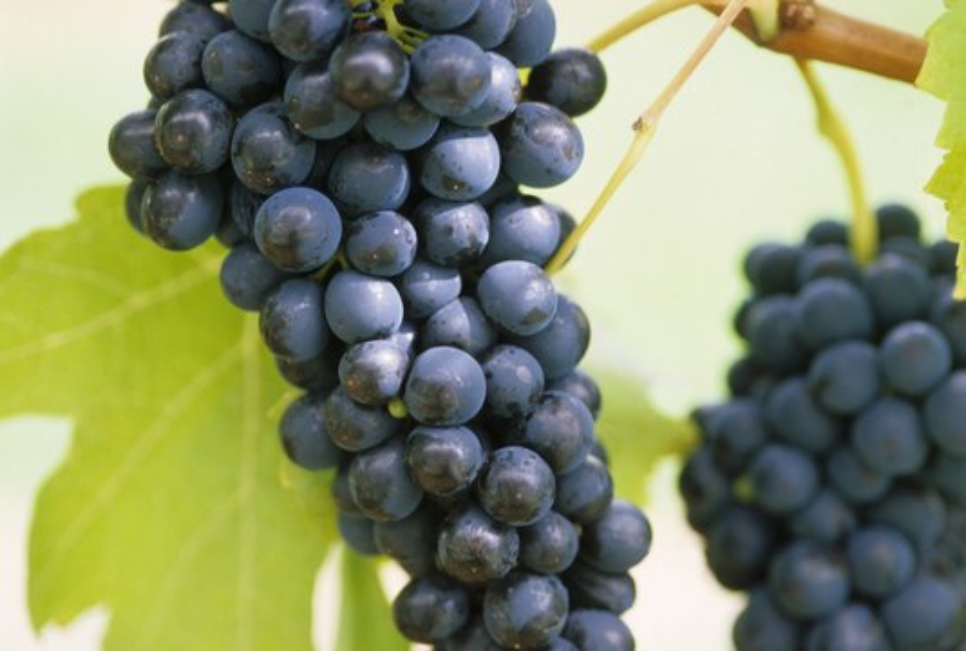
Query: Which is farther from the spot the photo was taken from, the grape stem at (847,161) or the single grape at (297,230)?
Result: The grape stem
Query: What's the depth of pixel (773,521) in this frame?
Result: 48.5 cm
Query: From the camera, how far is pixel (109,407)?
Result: 46.0 cm
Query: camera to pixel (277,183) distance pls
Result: 38.0 cm
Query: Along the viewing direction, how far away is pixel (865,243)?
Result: 48.3 cm
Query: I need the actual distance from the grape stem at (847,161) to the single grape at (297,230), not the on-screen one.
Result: 14.5 cm
